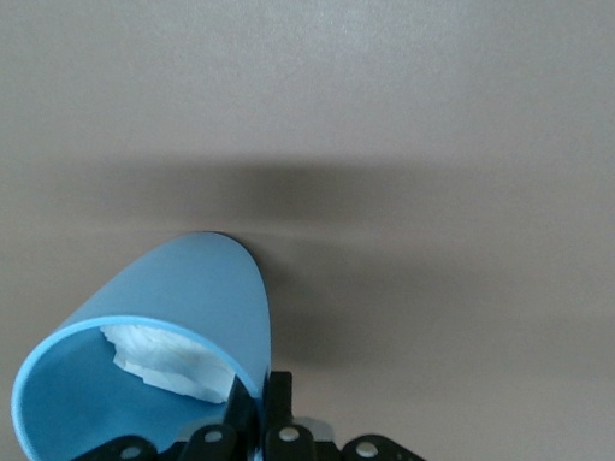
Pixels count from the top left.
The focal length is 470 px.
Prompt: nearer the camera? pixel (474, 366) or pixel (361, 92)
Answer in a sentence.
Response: The closer one is pixel (361, 92).

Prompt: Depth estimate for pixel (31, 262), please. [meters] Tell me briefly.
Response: Roughly 0.233 m from the viewpoint.

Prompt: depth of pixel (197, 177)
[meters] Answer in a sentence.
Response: That's 0.222 m.

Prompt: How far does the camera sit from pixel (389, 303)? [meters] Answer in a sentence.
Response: That's 0.244 m.

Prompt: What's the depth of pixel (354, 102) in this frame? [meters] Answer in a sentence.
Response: It's 0.214 m away.

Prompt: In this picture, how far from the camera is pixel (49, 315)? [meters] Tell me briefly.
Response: Close to 0.242 m.

